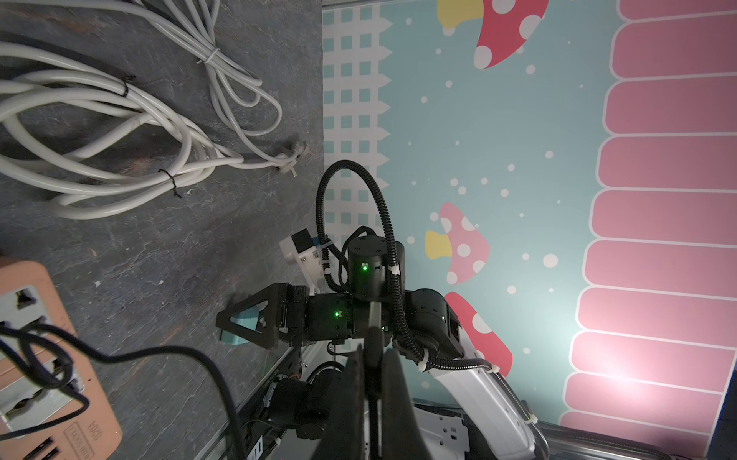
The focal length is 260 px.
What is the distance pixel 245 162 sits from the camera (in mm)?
374

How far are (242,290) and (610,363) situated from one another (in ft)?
2.694

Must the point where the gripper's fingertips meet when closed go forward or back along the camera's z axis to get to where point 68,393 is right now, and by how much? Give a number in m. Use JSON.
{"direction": "forward", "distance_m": 0.080}

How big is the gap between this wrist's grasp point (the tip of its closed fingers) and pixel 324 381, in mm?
399

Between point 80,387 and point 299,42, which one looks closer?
point 80,387

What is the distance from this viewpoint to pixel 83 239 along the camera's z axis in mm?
203

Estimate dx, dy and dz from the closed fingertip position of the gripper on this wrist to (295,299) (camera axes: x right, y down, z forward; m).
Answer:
(-0.092, 0.036, 0.214)

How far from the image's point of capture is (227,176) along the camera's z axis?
1.133ft

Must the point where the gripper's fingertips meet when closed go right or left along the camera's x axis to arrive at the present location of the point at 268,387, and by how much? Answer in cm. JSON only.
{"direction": "left", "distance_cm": 3.1}

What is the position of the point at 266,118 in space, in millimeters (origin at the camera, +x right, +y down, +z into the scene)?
(-171, -159, 417)

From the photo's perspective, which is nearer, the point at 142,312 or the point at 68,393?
the point at 68,393

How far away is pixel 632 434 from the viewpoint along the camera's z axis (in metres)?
0.623

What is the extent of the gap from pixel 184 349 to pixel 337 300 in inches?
6.99

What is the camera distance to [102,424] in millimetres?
195

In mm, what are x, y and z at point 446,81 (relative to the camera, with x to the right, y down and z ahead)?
(177, -317, 613)

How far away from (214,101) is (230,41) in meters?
0.093

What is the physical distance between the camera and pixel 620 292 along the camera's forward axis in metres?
0.583

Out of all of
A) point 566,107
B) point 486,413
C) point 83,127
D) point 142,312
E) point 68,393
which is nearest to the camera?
point 486,413

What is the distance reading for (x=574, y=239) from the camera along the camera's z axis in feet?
1.923

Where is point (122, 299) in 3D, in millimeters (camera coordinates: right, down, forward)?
(-224, 64, 230)

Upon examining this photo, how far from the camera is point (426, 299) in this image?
0.351 metres

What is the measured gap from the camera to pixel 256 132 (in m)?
0.375

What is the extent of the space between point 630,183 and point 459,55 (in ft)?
1.496

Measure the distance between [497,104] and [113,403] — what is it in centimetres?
75.3

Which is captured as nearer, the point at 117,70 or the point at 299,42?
the point at 117,70

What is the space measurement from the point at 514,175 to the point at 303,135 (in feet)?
1.586

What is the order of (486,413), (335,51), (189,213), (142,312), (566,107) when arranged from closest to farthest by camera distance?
(486,413)
(142,312)
(189,213)
(566,107)
(335,51)
